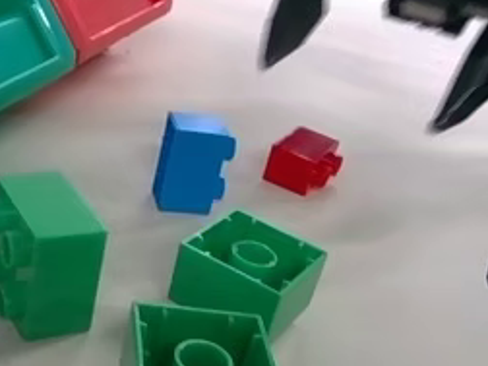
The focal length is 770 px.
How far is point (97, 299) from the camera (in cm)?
21.6
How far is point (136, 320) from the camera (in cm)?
17.2
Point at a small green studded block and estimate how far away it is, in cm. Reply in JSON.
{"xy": [41, 262], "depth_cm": 18.4}
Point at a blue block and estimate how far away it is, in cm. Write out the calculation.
Pixel: (196, 146)
Endpoints: (184, 211), (205, 116)
Apparent span = sqrt((205 - 184)**2 + (211 - 116)**2) = 97 px
Real span ~ 3.4 cm
Depth = focal length * real span / apparent span = 770 * 3.4 / 97 = 27.0 cm
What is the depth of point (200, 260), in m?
0.20
